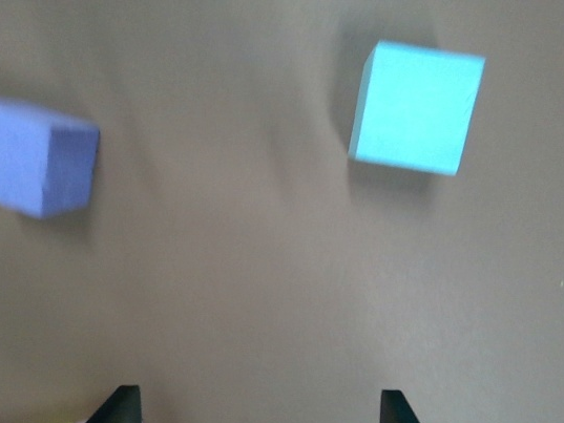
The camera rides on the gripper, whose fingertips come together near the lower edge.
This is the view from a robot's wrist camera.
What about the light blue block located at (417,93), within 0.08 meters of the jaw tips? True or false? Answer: False
